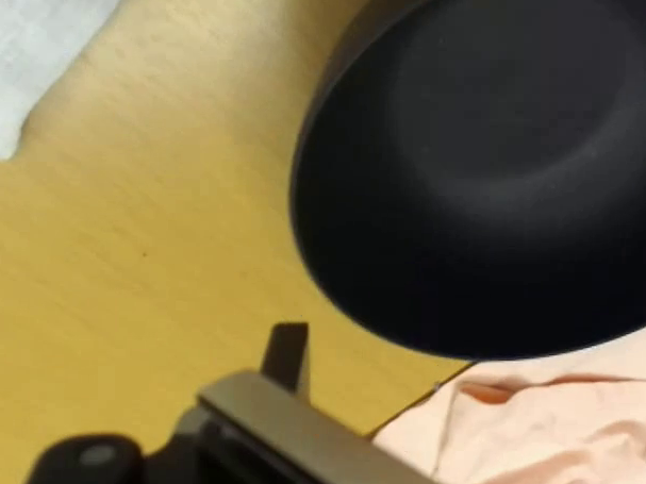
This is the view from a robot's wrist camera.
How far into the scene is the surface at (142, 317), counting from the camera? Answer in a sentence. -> The picture puts the surface at (142, 317) at a depth of 0.367m.
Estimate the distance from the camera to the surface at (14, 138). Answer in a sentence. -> From the viewpoint of this photo, the surface at (14, 138) is 0.302m away.
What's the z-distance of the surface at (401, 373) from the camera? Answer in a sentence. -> The depth of the surface at (401, 373) is 0.404m.
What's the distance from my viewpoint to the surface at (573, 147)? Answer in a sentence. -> Measured from the camera, the surface at (573, 147) is 0.304m away.
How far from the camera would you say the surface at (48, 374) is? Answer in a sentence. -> Measured from the camera, the surface at (48, 374) is 0.390m away.
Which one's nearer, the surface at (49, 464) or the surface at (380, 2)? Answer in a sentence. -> Measured from the camera, the closer of the surface at (49, 464) and the surface at (380, 2) is the surface at (49, 464).
